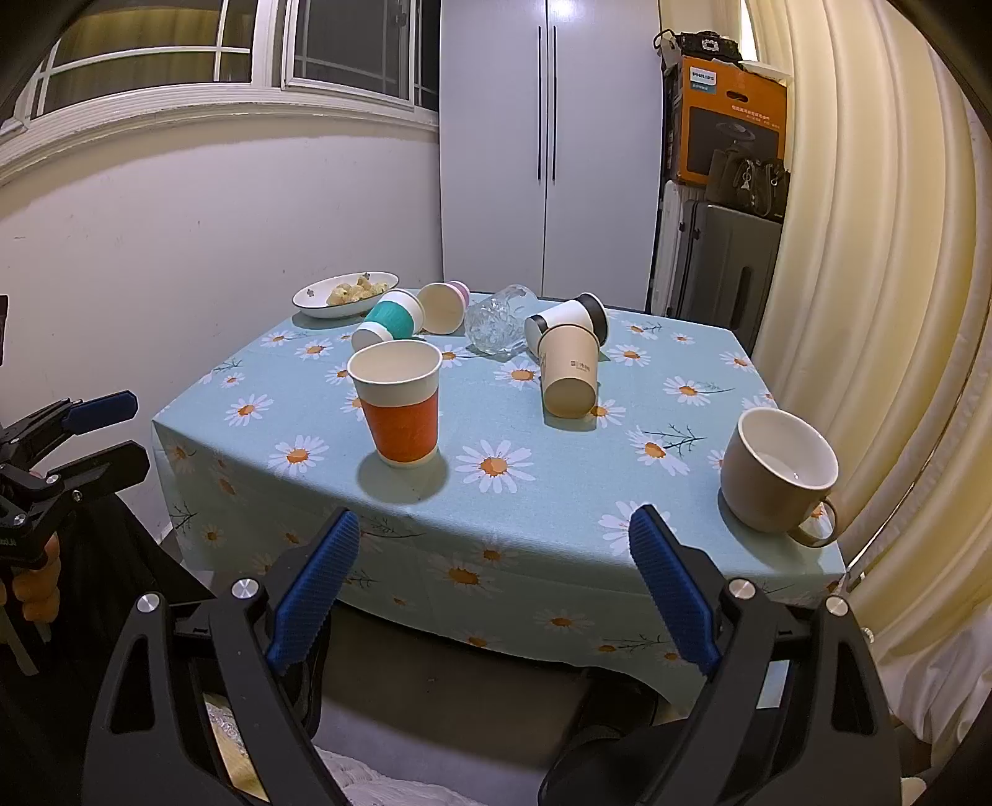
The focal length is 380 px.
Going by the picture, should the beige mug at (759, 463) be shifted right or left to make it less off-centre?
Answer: Left
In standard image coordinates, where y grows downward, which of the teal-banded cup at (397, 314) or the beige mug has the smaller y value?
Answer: The teal-banded cup
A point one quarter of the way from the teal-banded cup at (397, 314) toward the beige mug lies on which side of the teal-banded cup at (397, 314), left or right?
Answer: Right
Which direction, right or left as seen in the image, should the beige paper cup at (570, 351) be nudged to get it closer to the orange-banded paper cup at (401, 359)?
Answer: Left
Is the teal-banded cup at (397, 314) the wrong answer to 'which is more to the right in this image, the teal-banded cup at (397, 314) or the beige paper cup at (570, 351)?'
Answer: Yes
